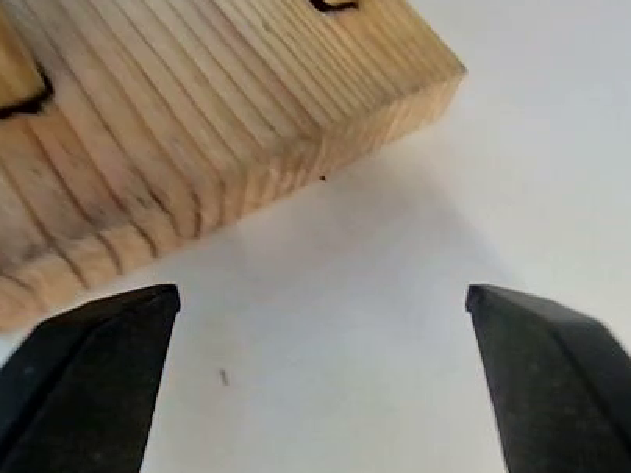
I'd like the distance from the camera to the board at pixel (163, 103).
a: 12.5 cm b: 25.1 cm c: 50.2 cm
a
What's the z-distance of the spot at pixel (300, 336) from the camera?
a: 8.1 cm b: 27.2 cm c: 18.1 cm d: 12.1 cm
d
Tell me how far into the scene the spot at pixel (236, 38) sits, measured from the camera.
a: 31.1 cm b: 46.2 cm c: 14.1 cm d: 20.9 cm
c
Distance of the spot at pixel (36, 85) from the lens?
a: 6.7 cm b: 11.7 cm
b
I'm trying to tell which is farther from the camera, the spot at pixel (85, 50) or the spot at pixel (17, 314).
a: the spot at pixel (17, 314) b: the spot at pixel (85, 50)
b
So how far is the board at pixel (163, 103) from the spot at pixel (36, 85)?
a: 1.0 cm b: 2.7 cm c: 4.5 cm d: 1.7 cm
b
How far is the spot at pixel (372, 445) from where the picture was taken?
a: 11.1 cm b: 23.8 cm c: 2.4 cm d: 5.2 cm
a
Would you say the spot at pixel (103, 75) sits under 20 cm away from the camera?
a: No b: Yes
b
